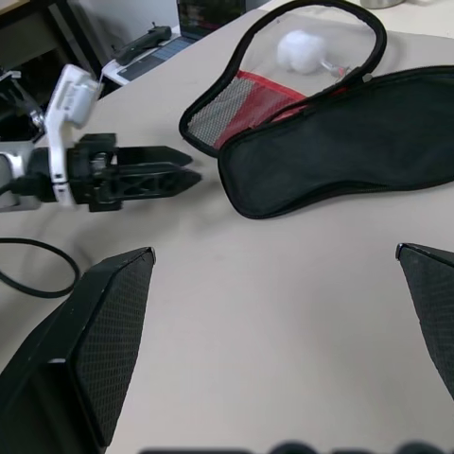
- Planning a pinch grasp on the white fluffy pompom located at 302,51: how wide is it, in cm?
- around 6.4 centimeters
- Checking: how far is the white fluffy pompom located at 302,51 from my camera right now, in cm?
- around 46.0 centimeters
